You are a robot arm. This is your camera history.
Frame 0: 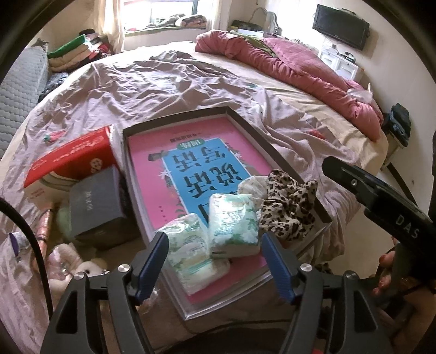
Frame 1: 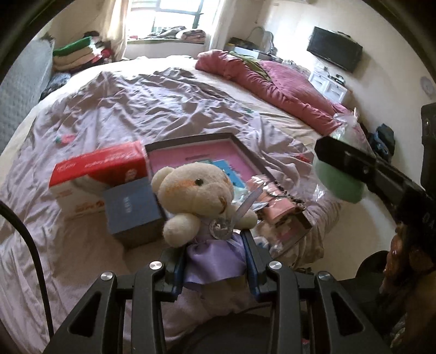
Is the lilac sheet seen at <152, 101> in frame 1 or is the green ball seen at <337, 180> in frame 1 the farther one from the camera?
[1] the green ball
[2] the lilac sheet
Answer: 2
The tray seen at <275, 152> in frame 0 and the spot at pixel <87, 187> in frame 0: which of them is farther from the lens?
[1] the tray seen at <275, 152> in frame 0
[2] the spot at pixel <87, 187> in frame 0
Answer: 1
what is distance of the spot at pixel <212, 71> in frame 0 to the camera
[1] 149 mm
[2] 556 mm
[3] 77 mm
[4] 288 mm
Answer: 2
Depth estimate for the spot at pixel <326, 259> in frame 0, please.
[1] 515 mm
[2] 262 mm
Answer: 2
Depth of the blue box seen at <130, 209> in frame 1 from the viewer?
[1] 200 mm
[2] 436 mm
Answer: 1
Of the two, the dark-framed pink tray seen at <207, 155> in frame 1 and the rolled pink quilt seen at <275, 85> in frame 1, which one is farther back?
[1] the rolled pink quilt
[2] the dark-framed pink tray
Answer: 1
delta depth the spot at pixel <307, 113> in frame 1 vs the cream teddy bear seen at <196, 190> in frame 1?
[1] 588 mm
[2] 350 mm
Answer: 1
